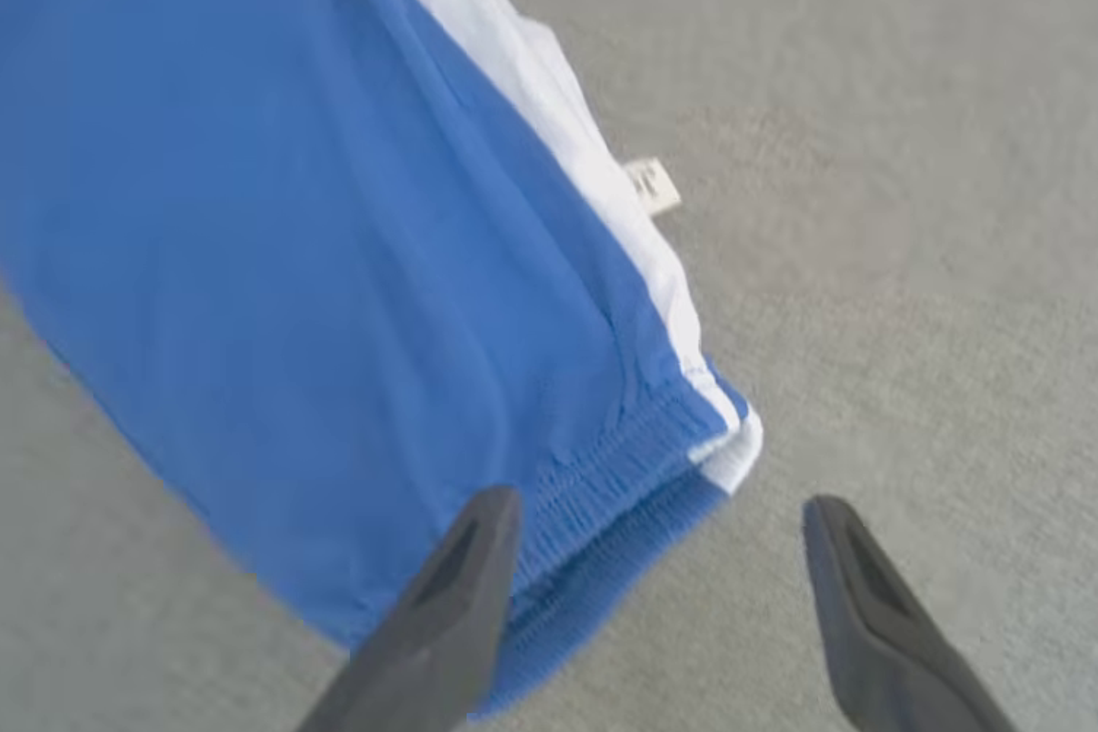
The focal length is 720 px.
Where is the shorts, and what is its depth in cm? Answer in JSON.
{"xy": [279, 257], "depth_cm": 19.4}
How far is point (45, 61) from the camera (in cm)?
20.9
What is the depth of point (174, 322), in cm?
19.7
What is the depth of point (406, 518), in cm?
17.8
